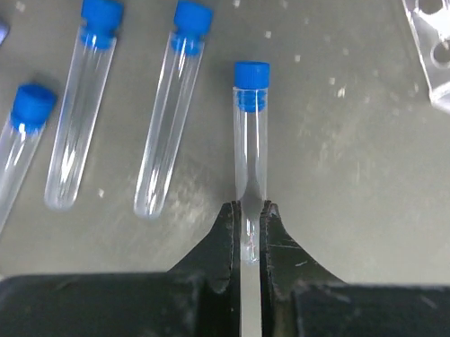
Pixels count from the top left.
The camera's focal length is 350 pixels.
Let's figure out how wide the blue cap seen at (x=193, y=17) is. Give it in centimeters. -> approx. 1.3 centimeters
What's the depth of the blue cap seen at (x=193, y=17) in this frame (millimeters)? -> approx. 120 millimeters
